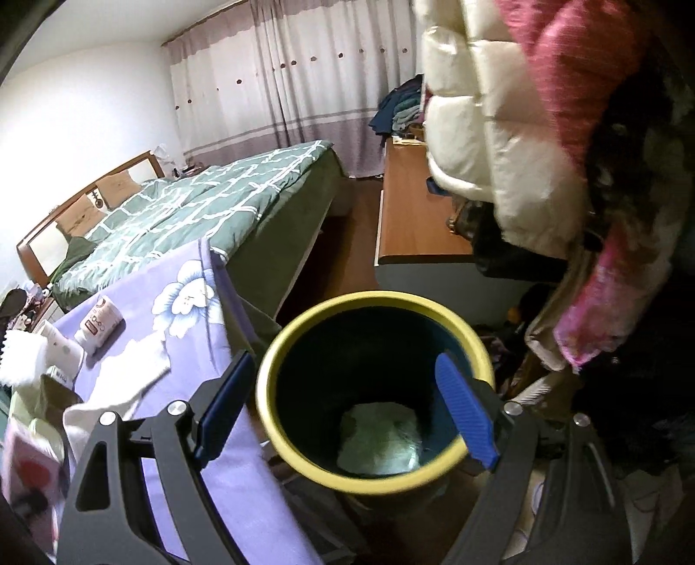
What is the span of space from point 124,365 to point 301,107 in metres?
2.91

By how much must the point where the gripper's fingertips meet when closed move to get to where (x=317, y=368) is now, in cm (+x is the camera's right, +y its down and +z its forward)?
(-3.6, 7.1, 20.4)

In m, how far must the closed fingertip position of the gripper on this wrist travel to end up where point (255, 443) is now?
0.11

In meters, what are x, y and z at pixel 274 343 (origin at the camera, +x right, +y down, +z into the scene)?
(-0.077, 0.065, 0.285)

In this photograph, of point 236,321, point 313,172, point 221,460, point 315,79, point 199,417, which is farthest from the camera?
point 315,79

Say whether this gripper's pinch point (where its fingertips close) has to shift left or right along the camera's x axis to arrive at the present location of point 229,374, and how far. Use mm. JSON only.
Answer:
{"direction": "left", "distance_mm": 44}

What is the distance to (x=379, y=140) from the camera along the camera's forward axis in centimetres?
243.8

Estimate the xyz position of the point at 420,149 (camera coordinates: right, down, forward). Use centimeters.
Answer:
(45.2, -80.5, 139.7)

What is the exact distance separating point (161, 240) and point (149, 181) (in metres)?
1.89

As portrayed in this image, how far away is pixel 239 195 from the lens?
109.9 centimetres

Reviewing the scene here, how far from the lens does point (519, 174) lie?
0.593ft

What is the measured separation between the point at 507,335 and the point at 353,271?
105.7 centimetres

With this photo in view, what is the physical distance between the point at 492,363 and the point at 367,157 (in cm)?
250.7

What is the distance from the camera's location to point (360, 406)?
426 mm

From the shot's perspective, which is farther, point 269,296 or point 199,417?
point 269,296

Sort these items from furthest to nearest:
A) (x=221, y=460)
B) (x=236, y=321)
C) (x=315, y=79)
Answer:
1. (x=315, y=79)
2. (x=236, y=321)
3. (x=221, y=460)

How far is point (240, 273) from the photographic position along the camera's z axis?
814 millimetres

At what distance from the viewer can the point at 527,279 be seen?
0.36 meters

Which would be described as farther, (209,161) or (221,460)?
(209,161)

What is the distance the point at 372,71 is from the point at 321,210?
70.03 inches

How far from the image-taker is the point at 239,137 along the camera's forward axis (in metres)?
2.60

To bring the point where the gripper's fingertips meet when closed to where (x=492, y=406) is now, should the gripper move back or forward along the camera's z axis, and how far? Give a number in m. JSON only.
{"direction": "back", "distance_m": 0.059}

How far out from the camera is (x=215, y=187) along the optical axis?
1.42 m

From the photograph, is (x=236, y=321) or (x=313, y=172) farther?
(x=313, y=172)

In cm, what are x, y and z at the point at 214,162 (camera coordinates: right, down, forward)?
(-161.8, -152.2, 279.7)

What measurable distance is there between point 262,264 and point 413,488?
2.897 feet

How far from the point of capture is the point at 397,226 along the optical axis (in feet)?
2.32
